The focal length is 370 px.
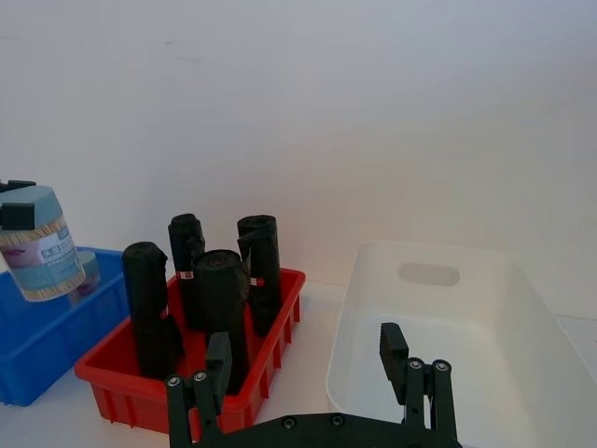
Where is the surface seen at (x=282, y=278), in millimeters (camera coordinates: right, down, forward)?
(-21, 76, 520)

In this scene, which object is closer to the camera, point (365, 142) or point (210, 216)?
point (365, 142)

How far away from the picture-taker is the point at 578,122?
0.431 m

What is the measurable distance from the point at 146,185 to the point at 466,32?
539 millimetres

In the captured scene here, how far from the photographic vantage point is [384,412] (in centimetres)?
37.8

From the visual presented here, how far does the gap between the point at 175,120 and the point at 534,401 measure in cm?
58.8

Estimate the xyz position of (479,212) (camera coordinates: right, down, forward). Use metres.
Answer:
(0.253, -0.017, 0.506)

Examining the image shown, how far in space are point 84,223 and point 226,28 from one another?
479 mm

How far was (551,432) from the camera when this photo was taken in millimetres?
315

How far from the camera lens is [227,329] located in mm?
359

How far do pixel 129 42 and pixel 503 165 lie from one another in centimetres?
56.7

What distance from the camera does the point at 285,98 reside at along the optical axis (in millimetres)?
523

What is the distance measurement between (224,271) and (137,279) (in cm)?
9.6

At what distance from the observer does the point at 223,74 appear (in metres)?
0.535

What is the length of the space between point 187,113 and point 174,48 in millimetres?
94

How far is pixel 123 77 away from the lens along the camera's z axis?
1.905 feet

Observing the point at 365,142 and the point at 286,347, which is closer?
the point at 286,347

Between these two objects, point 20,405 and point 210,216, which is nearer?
point 20,405

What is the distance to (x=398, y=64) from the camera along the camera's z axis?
0.464 meters

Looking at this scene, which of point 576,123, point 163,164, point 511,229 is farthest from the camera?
point 163,164

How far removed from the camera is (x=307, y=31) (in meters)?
0.481

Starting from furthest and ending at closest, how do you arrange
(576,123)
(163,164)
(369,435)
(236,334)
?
(163,164) > (576,123) > (236,334) > (369,435)

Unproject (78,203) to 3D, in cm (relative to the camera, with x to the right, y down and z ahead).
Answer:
(-42.6, -4.0, 71.2)
